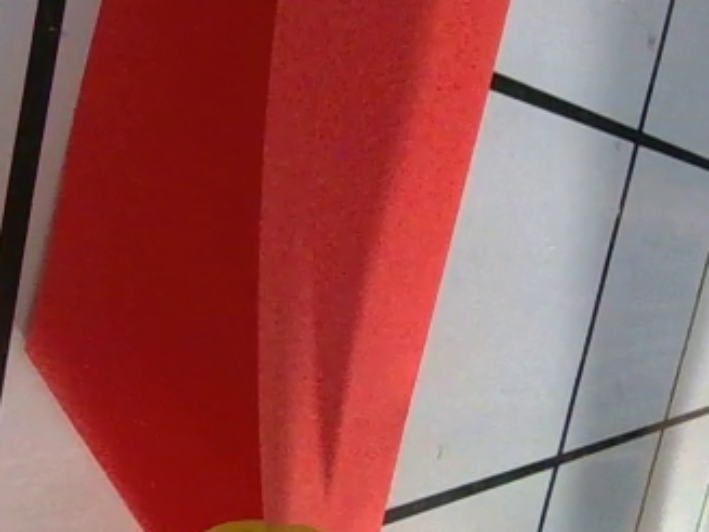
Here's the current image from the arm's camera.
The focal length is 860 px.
Of the paper at column 292, row 161 and point column 630, row 504, the camera is farther from point column 630, row 504.
As the crow flies, the paper at column 292, row 161 to point column 422, row 96 is 3.7 cm.
In camera coordinates, point column 33, row 256 has a depth of 10.8 cm.
Comparing point column 459, row 386 with point column 158, row 483, the nearer to the camera is point column 158, row 483.
Looking through the camera, point column 422, row 96 is about 15.5 cm away.
